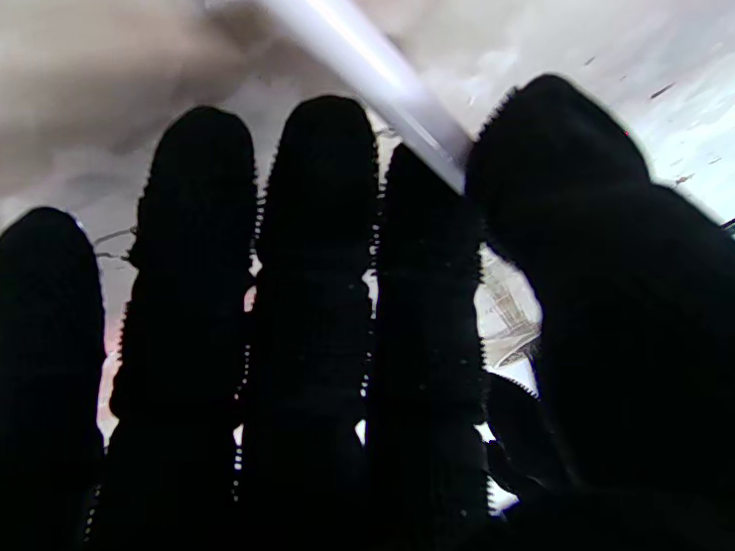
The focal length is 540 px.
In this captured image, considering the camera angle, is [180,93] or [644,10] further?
[644,10]

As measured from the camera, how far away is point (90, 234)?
0.11 meters

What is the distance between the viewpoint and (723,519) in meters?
0.05

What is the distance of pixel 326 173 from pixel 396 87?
0.02 m

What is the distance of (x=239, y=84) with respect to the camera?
0.303 ft

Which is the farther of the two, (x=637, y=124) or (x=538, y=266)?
(x=637, y=124)

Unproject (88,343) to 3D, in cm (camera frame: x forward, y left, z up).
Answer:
(8.8, 4.8, -1.2)

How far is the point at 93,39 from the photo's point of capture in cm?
7.1

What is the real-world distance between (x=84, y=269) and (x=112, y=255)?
3.6cm

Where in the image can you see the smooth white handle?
[324,21]

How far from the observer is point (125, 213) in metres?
0.11

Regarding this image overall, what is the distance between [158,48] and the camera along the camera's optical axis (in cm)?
7.8

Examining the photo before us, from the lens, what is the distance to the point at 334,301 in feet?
0.32

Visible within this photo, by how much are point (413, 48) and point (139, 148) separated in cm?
5.6

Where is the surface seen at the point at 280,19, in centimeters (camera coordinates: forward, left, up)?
(8.1, 1.3, 3.9)

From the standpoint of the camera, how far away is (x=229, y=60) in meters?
0.09

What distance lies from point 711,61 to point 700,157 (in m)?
0.14
